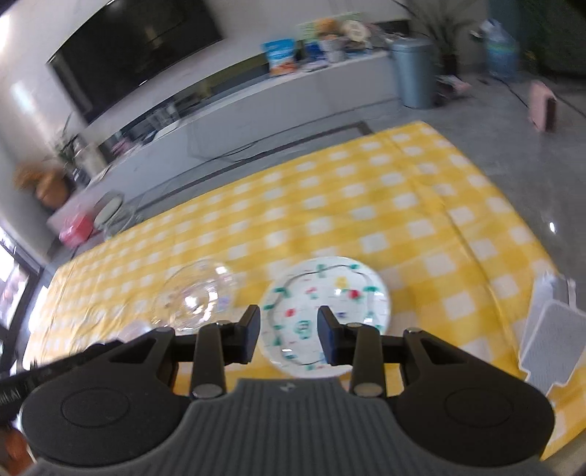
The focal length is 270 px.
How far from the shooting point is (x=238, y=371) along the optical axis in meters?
0.287

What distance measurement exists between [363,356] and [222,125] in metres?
1.714

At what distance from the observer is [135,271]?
0.490 metres

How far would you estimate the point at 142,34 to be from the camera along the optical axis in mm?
1139

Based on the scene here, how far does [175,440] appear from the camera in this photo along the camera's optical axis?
3.8cm

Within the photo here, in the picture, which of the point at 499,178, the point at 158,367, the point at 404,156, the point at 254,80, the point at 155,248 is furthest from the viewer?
the point at 254,80

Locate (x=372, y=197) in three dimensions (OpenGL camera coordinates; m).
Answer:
(0.123, 0.074, -0.390)

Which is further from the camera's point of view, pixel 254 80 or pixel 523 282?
pixel 254 80

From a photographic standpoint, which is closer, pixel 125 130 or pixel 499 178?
pixel 499 178

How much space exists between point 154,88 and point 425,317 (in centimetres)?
201.6

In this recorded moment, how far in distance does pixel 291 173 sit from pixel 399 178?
203 millimetres

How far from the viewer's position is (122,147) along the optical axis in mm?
1769

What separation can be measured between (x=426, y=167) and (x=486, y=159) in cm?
83.9

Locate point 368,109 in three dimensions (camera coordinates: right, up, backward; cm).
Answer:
(47.9, 83.2, -146.6)

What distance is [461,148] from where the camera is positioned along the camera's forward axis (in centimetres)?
99.1

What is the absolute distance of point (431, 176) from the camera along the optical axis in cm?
37.4

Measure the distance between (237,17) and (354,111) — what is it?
96.6 cm

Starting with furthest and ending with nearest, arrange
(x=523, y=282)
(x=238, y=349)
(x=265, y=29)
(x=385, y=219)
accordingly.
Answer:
1. (x=265, y=29)
2. (x=385, y=219)
3. (x=523, y=282)
4. (x=238, y=349)

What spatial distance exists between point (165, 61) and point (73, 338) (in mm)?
1668

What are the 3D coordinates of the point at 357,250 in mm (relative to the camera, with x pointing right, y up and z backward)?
(85, -4, -339)

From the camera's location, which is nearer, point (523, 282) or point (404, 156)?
point (523, 282)

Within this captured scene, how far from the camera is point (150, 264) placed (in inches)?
19.02

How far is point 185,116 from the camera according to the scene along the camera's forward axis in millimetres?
1618
